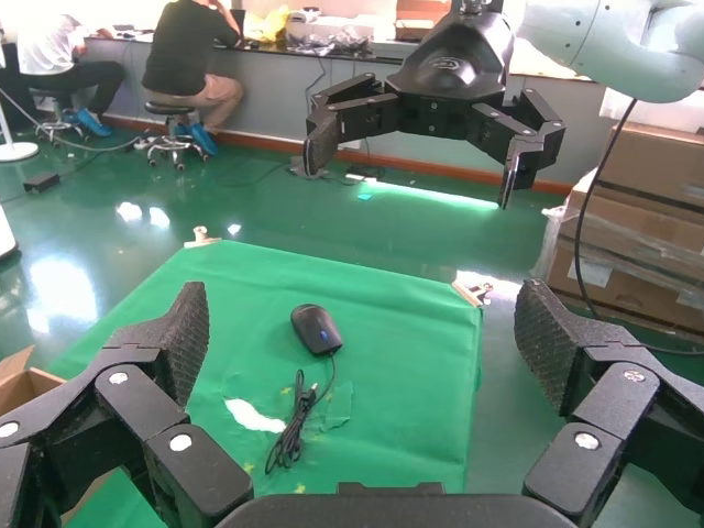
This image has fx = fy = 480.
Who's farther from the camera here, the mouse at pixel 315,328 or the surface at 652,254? The surface at 652,254, I'd say.
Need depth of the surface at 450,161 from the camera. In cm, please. The surface at 450,161 sits about 319 centimeters away.
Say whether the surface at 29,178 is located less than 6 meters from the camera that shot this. yes
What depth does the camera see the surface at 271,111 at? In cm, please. Maybe 347 centimeters.
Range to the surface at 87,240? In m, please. 2.43 meters.
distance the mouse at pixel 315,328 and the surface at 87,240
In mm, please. They're about 2170 millimeters apart.
